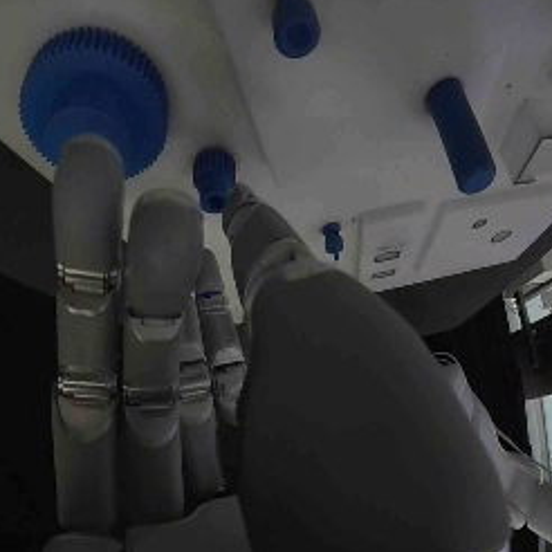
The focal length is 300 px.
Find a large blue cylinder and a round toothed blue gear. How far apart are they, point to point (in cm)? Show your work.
Large blue cylinder: at (465, 144), depth ≈ 9.2 cm
Round toothed blue gear: at (86, 79), depth ≈ 8.0 cm
Offset across the image ≈ 13.7 cm
Depth offset = 9.2 - 8.0 = 1.2 cm
Distance = sqrt(offset across the image^2 + depth offset^2) = sqrt(13.7^2 + 1.2^2) = 13.8 cm
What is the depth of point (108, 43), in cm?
7.7
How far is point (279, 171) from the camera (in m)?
0.140
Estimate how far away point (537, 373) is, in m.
1.249
